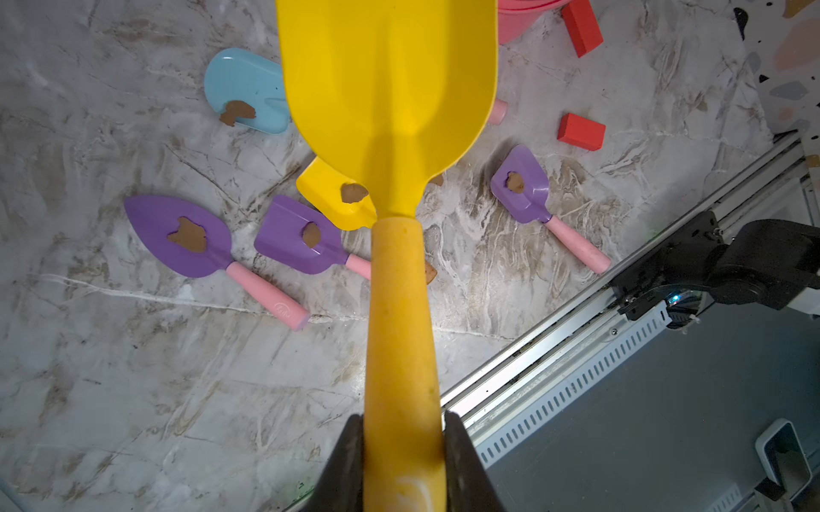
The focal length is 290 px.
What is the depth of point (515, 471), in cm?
42.5
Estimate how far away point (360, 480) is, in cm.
7.4
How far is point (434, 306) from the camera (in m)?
0.380
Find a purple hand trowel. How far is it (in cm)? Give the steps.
Pixel: (280, 242)
Endpoints: (306, 273), (329, 220)
Size in the image = √((329 − 306)² + (273 − 220)²) = 58 px
True size ≈ 6.4 cm
Distance = focal length × true size / size in the image = 290 × 6.4 / 58 = 32.0 cm
